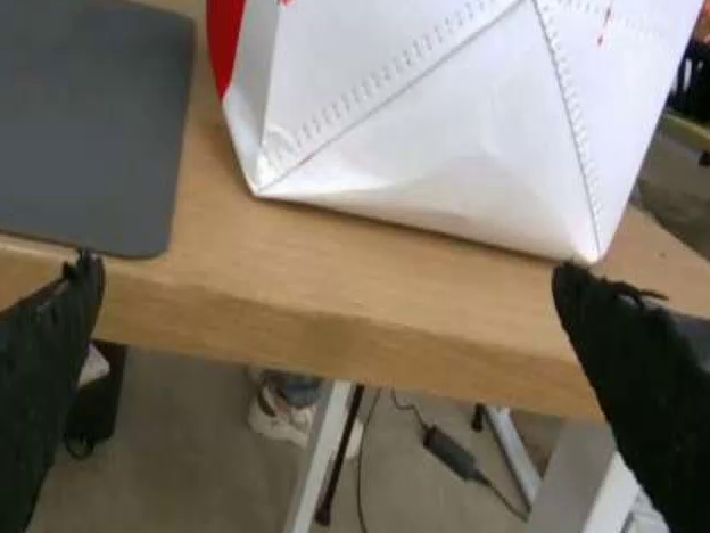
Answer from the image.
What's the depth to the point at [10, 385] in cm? Roughly 8.3 centimeters from the viewpoint.
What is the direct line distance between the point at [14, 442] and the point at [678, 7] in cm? They're about 29.2 centimeters apart.
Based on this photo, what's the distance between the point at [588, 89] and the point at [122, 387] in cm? roughly 118.6 centimeters
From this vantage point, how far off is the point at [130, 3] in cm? Looks like 48.3 centimeters.
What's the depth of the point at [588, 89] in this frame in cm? 26.6 centimeters or so.
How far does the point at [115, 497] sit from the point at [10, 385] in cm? Approximately 107.3 centimeters.
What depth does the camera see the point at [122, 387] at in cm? Roughly 122.5 centimeters.
